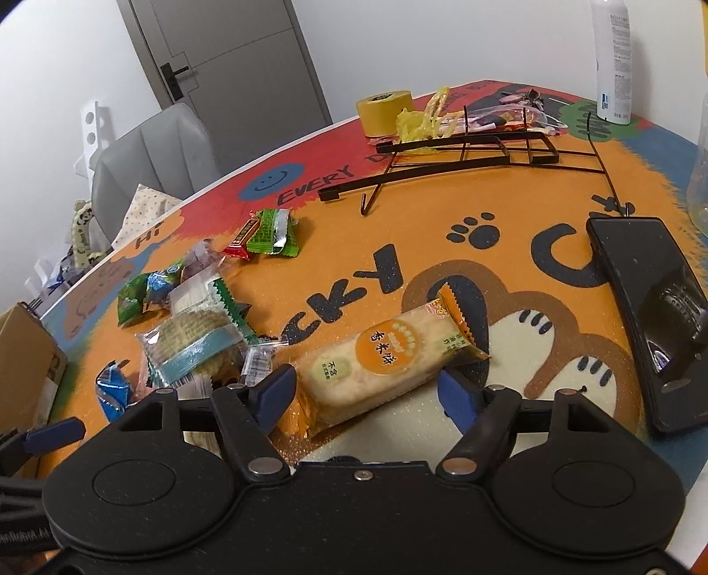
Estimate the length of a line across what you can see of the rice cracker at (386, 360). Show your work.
Real span ≈ 9.2 cm
Edges: (299, 405), (465, 321)
Span in the image = √((465 − 299)² + (405 − 321)²) = 186 px
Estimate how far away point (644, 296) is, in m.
0.14
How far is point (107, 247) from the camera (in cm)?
133.3
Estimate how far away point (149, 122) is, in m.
0.80
